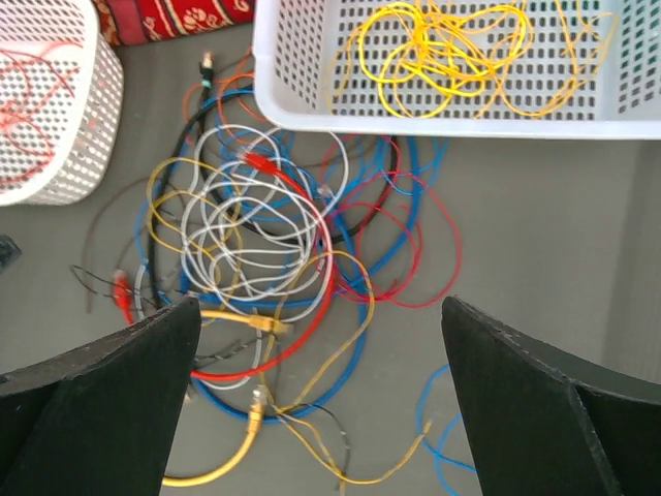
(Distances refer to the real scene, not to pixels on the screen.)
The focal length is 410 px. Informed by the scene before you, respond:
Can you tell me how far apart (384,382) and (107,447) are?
320 mm

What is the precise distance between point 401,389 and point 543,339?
0.137 meters

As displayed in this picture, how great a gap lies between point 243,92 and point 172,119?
89 millimetres

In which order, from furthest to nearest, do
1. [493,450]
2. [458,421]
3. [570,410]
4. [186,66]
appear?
[186,66], [458,421], [493,450], [570,410]

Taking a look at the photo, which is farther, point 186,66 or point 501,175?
point 186,66

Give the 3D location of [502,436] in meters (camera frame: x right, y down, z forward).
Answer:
(0.043, 0.046, 0.099)

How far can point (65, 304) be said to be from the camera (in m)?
0.439

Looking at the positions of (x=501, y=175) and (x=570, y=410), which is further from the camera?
(x=501, y=175)

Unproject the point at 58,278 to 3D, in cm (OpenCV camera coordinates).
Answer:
(-30.2, 3.0, 44.5)

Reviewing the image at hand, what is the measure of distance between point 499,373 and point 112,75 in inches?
19.25

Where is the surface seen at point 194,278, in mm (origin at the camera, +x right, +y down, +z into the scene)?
(-141, 28, 420)

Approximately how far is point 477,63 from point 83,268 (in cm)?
46.8

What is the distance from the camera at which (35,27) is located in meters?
0.467

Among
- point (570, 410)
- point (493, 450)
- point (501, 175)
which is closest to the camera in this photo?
point (570, 410)

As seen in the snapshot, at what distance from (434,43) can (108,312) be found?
0.436 metres

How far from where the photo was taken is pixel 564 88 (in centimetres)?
38.4

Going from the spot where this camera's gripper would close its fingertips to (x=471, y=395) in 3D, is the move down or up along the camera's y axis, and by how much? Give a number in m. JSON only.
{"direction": "down", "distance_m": 0.023}

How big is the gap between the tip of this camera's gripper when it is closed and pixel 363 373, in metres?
0.255

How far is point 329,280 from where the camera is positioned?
38.6cm

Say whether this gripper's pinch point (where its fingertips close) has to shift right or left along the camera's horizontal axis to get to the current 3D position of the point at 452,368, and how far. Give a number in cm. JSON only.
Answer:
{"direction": "right", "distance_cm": 4.5}

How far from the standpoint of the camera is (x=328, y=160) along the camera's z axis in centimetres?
42.3

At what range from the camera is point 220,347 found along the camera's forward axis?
404 millimetres

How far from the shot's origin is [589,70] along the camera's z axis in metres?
0.382

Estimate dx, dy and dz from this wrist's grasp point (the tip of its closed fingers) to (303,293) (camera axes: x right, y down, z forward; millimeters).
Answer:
(-23, 22, 251)

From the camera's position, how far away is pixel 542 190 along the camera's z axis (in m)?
0.388

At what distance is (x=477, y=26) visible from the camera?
0.402 metres
